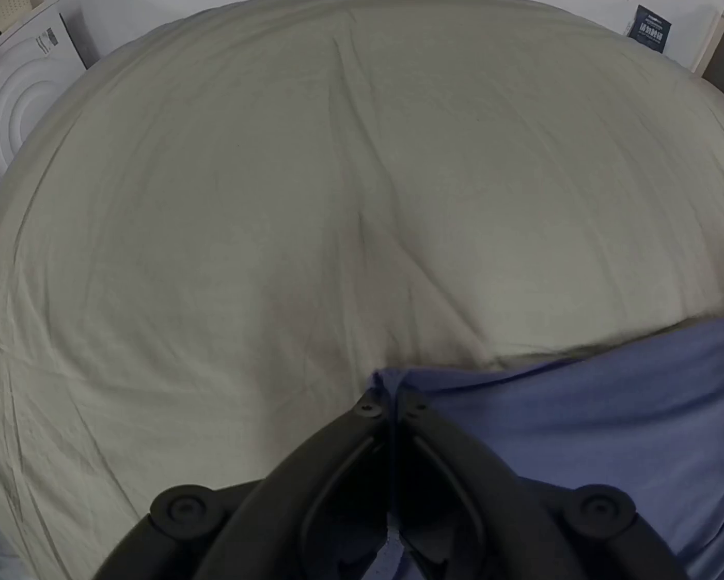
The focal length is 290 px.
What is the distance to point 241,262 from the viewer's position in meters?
0.146

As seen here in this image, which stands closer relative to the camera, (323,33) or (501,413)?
(501,413)

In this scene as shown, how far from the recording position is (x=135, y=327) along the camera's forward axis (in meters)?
0.138

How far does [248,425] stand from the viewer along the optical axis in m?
0.117

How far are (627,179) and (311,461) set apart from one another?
25.9 cm

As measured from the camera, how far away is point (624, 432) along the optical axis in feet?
0.323

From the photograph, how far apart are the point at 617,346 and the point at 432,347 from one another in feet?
0.334

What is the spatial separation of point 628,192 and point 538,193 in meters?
0.088

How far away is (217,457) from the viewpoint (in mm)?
112

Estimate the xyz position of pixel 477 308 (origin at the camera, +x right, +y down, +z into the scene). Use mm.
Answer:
(53, 9, 127)

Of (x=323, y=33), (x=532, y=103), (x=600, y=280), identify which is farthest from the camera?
(x=323, y=33)

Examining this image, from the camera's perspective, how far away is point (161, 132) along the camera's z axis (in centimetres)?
20.6

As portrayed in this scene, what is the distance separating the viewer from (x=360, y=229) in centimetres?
14.7

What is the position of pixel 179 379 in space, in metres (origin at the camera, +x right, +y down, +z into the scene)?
(-0.091, 0.046, 0.127)

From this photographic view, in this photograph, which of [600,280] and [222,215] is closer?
[600,280]

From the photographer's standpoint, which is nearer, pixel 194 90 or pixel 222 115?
pixel 222 115

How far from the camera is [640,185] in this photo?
145mm

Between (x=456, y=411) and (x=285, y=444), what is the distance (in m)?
0.074

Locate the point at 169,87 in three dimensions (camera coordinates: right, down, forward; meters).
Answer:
(-0.240, -0.232, 0.247)

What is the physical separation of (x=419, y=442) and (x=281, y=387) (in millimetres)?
69

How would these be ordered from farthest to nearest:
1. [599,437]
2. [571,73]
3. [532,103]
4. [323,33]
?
[323,33]
[571,73]
[532,103]
[599,437]

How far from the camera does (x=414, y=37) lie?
0.236m

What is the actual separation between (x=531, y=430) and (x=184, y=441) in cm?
16.0
